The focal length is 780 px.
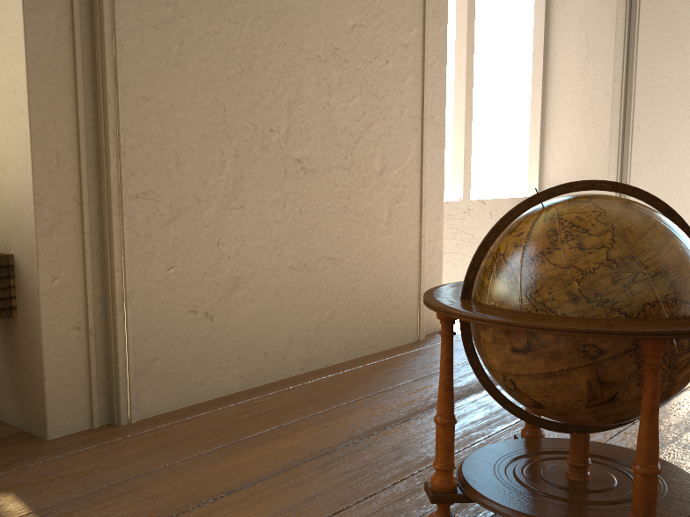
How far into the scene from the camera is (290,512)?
3.37 m

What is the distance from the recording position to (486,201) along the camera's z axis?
963cm

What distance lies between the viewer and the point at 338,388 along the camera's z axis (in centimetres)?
535

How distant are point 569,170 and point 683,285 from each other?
26.3 ft

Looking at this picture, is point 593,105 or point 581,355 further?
point 593,105

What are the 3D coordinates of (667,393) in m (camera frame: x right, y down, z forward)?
(1.15, 0.48, 2.83)

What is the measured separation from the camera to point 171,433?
4.39m

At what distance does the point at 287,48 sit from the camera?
5381mm

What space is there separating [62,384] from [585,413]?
2859 millimetres

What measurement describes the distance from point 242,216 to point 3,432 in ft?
6.49

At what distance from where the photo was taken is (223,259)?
5.06m

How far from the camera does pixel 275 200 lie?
17.7 feet

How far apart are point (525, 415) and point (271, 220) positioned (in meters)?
2.70

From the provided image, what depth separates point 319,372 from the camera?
5.77 metres

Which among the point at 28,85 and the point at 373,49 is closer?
the point at 28,85

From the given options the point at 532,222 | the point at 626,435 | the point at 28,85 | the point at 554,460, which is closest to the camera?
the point at 532,222

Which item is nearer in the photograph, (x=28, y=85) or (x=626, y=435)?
(x=28, y=85)

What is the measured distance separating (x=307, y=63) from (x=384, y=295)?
2.00 metres

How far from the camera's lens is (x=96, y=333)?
445 centimetres

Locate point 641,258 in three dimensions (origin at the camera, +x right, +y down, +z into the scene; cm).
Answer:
(101, 0, 273)

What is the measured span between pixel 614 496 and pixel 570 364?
667 millimetres

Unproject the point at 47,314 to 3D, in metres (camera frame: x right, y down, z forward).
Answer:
(-1.63, 0.31, 4.20)

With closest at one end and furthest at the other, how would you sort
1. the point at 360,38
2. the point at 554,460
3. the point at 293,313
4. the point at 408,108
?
the point at 554,460, the point at 293,313, the point at 360,38, the point at 408,108
